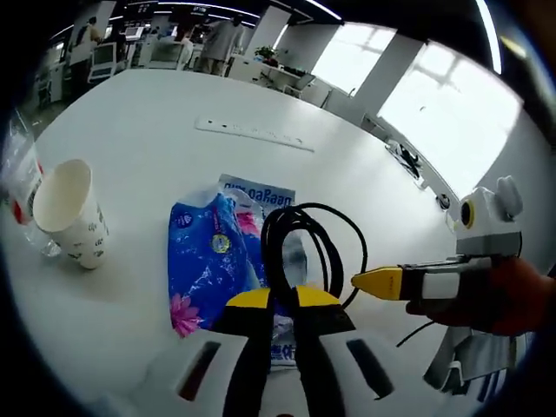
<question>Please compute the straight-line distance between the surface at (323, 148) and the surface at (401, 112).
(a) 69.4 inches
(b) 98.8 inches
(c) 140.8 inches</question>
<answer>(b) 98.8 inches</answer>
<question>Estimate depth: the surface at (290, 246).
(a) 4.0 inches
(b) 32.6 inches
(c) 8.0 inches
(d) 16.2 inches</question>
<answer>(c) 8.0 inches</answer>
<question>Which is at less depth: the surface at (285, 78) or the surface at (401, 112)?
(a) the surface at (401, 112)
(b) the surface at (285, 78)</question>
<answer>(a) the surface at (401, 112)</answer>
